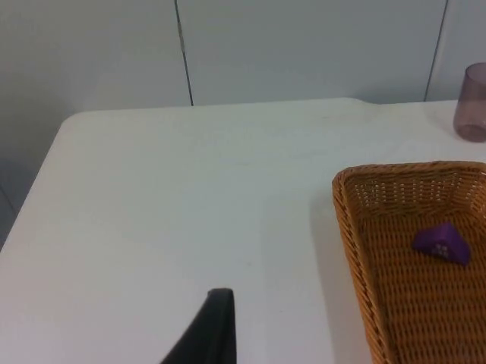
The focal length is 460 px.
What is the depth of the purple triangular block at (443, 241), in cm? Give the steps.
True size ≈ 3.9 cm
Edge pixels: (439, 256), (450, 223)
Apparent size = sqrt((450 - 439)^2 + (256 - 223)^2) = 35 px
Depth = focal length * true size / apparent size = 460 * 3.9 / 35 = 51.3 cm
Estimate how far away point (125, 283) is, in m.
0.535
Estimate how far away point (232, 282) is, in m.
0.528
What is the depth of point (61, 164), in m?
0.715
